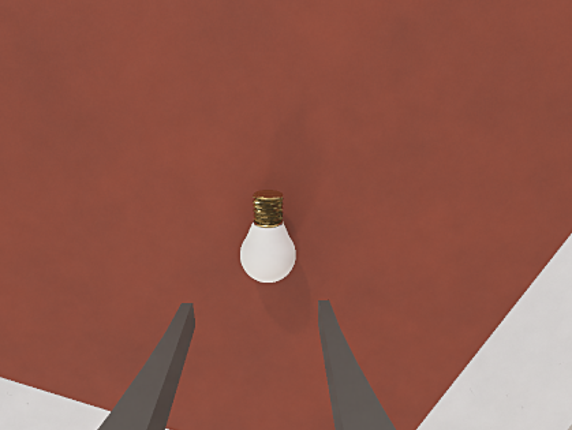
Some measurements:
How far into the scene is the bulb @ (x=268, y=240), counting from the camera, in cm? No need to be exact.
21 cm.

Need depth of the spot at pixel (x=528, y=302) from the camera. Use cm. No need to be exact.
26 cm.

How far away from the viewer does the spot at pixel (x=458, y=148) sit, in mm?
223 mm.

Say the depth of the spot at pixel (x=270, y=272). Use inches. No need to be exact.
8 in.

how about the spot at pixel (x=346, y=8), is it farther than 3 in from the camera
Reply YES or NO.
YES.

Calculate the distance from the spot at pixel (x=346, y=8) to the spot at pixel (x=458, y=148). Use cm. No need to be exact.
10 cm.

